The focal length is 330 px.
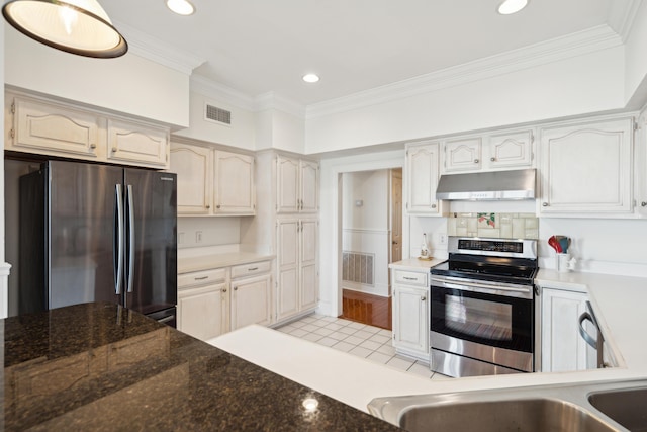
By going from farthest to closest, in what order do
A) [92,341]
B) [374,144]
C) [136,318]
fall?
[374,144] → [136,318] → [92,341]

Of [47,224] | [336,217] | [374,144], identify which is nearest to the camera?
[47,224]

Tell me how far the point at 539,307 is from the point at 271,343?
2221 millimetres

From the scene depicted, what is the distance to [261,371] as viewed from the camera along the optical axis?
2.41 feet

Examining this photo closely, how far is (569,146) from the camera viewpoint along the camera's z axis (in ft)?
8.57

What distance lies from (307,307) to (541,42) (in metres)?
3.61

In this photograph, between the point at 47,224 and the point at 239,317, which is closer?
the point at 47,224

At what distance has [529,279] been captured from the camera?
8.25 feet

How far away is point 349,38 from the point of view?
2463mm

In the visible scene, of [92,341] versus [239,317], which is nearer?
[92,341]

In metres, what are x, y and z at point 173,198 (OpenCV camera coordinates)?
(-1.19, -0.14, 2.62)

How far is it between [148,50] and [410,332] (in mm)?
3250

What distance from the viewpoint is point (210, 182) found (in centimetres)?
346

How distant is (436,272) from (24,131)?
3.15 m

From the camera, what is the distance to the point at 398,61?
281cm

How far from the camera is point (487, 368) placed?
2.67 metres

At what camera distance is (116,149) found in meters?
2.49

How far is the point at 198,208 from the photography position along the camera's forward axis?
11.0 ft

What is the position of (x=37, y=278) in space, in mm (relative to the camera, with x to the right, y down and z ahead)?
(-1786, 392, 2076)

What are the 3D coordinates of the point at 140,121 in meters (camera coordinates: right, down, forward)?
(-1.45, -0.74, 2.62)

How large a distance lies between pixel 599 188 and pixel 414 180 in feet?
4.74

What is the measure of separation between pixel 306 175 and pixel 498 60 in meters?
2.39
